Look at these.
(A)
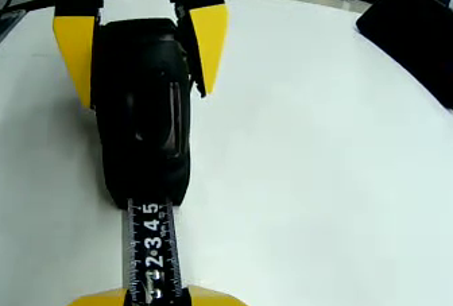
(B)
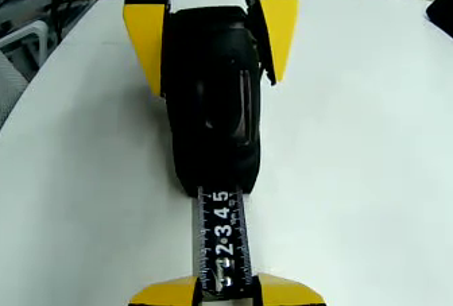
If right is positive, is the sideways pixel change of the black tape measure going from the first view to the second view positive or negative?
Positive.

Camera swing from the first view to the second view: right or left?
Left.

